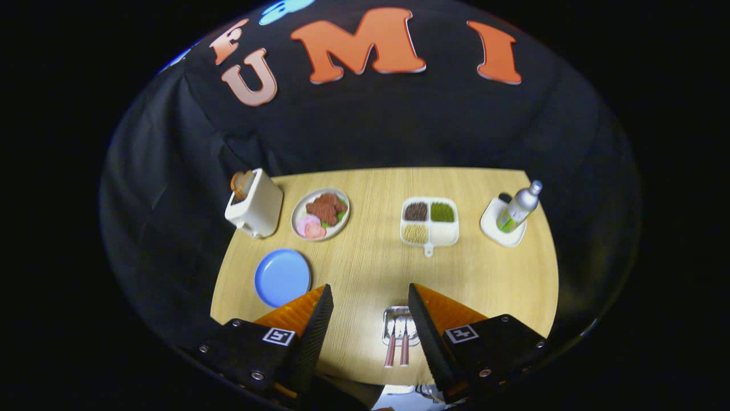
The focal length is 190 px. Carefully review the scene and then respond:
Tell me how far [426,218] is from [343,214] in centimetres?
22.9

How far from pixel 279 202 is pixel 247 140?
489 millimetres

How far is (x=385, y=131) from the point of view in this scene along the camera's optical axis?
57.8 centimetres

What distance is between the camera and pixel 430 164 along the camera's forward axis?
67.1 centimetres

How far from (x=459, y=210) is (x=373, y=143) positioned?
0.406 metres

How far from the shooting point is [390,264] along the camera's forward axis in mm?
421

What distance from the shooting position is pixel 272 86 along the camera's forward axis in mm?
439

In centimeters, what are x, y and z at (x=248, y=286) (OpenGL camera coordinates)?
(-36.5, -25.6, -43.7)

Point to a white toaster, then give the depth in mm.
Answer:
(255, 205), 479 mm

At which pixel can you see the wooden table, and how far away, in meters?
(365, 251), 0.454 meters

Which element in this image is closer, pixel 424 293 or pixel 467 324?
pixel 467 324

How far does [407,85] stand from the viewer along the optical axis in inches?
15.80

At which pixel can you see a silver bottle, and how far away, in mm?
[518, 208], 317 mm

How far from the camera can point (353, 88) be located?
0.442m

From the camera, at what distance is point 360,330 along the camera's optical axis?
1.095 ft

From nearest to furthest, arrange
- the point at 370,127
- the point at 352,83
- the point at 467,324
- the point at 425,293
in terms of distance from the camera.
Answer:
the point at 467,324 < the point at 425,293 < the point at 352,83 < the point at 370,127

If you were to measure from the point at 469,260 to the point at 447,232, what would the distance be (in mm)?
97

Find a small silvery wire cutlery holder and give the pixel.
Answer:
(391, 313)

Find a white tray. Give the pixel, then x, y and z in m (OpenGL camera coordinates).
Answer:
(494,227), at (0.327, -0.044, -0.414)

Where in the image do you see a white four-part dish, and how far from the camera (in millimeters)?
(429, 221), 461 millimeters

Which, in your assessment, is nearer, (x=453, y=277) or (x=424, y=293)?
(x=424, y=293)

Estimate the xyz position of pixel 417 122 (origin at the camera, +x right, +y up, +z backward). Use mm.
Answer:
(151, 331, -519)

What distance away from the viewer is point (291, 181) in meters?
0.681
